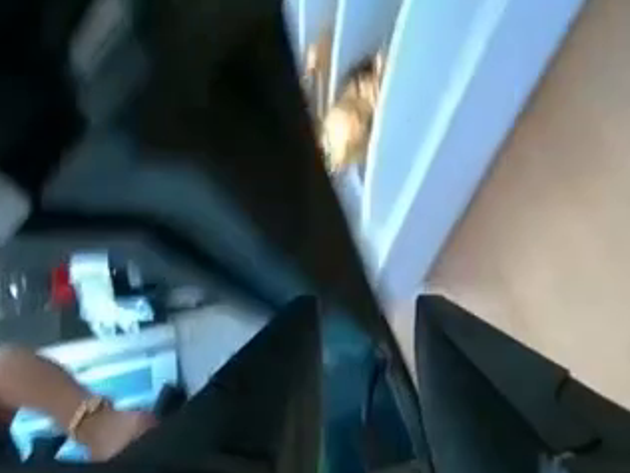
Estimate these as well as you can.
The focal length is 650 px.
<question>Which one's further back, the surface at (x=170, y=268) or the surface at (x=543, y=430)?</question>
<answer>The surface at (x=170, y=268).</answer>
<question>From the camera's point of view, is the surface at (x=310, y=40) more than 60cm away? (Y/N)</question>
<answer>N.</answer>
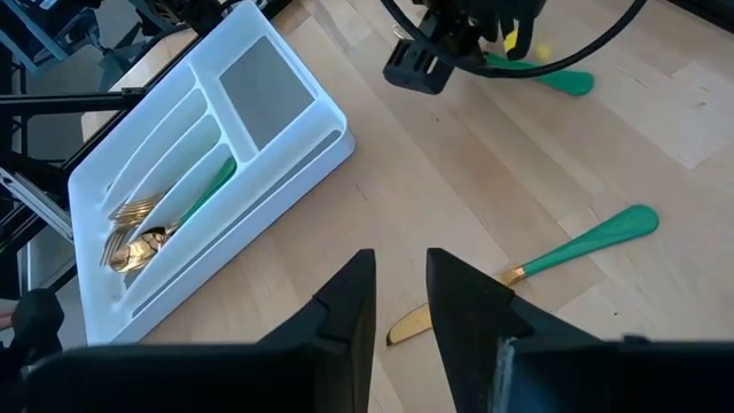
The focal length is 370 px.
<question>Which one's further back, the surface at (x=132, y=83) or the surface at (x=554, y=124)?</question>
<answer>The surface at (x=132, y=83).</answer>
<question>From the camera's point of view, is the surface at (x=421, y=184) more than 90cm away? (Y/N)</question>
<answer>N.</answer>
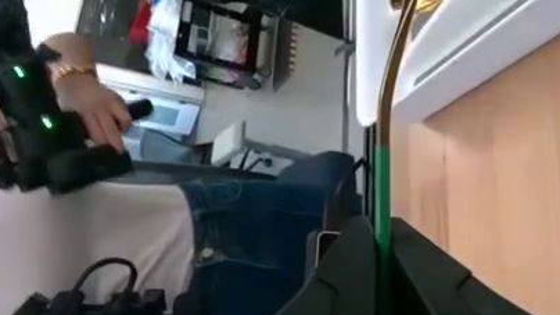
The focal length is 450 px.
<question>Which one's further back, the surface at (x=273, y=27) or the surface at (x=331, y=258)?</question>
<answer>The surface at (x=273, y=27).</answer>
<question>From the camera's point of view, is the surface at (x=187, y=74) more than 710cm away? (Y/N)</question>
<answer>N.</answer>
